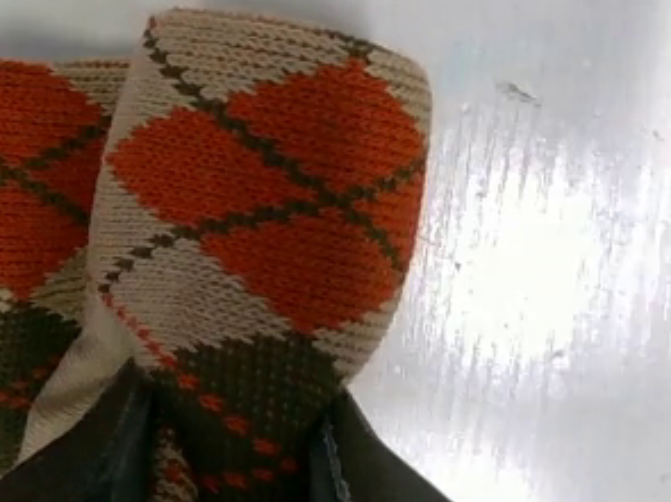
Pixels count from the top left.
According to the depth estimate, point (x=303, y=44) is 11.1 centimeters from the camera.
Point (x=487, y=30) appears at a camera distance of 15.8 centimeters.
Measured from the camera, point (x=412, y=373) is 17.1 centimeters away.
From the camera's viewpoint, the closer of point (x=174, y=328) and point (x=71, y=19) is point (x=174, y=328).
